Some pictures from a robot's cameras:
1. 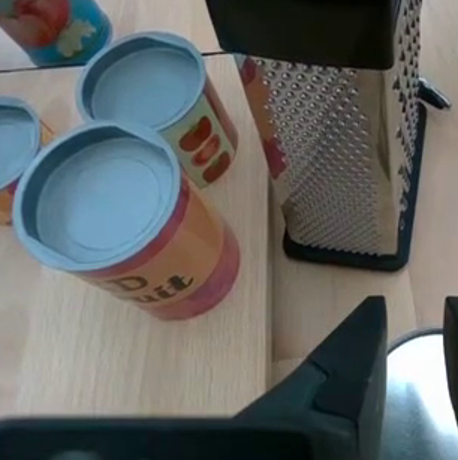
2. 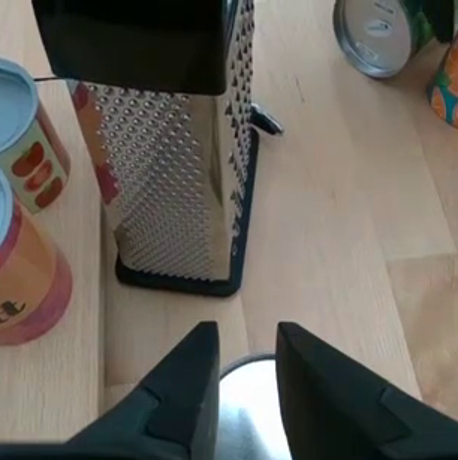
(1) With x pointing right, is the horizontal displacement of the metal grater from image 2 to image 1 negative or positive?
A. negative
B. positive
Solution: B
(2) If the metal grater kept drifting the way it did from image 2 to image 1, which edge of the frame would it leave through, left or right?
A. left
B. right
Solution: B
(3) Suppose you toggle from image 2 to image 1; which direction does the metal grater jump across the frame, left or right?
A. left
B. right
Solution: B
